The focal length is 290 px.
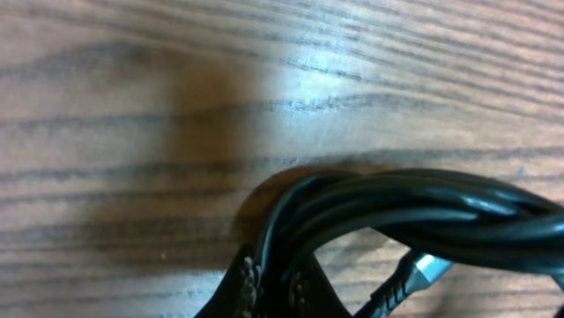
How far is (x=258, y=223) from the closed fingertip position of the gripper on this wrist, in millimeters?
14

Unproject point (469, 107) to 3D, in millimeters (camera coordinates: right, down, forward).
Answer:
(67, -19, 103)

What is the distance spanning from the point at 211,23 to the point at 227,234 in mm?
67

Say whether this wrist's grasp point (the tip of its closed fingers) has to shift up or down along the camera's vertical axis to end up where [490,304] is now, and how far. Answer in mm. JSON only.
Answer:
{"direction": "down", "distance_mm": 28}

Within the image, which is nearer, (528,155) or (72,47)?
(72,47)

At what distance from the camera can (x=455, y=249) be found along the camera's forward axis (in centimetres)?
8.4

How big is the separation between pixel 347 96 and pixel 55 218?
10.0 cm

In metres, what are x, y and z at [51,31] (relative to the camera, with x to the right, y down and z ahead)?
(-0.064, -0.036, 0.079)

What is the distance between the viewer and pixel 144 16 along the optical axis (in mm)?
82

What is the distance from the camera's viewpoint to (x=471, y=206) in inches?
3.25

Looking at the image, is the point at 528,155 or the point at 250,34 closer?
the point at 250,34

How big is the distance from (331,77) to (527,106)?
0.254 feet

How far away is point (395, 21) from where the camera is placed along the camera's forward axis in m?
0.09

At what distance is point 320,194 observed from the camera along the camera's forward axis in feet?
0.30

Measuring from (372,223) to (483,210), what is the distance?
0.03 m

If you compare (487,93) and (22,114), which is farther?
(487,93)

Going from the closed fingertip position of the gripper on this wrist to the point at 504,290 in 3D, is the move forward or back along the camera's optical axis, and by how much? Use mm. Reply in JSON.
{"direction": "forward", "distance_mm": 26}

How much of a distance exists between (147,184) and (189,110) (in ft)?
0.09

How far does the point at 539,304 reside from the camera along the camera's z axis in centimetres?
12.6

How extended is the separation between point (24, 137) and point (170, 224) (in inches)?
1.92

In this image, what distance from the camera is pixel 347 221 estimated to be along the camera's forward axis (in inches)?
3.49

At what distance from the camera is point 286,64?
0.09m

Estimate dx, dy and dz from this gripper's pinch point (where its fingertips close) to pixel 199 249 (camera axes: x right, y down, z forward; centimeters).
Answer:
(-2.7, -0.3, 0.1)

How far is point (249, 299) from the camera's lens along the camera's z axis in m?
0.06

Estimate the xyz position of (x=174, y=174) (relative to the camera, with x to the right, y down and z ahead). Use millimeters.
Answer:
(-34, 5, 91)
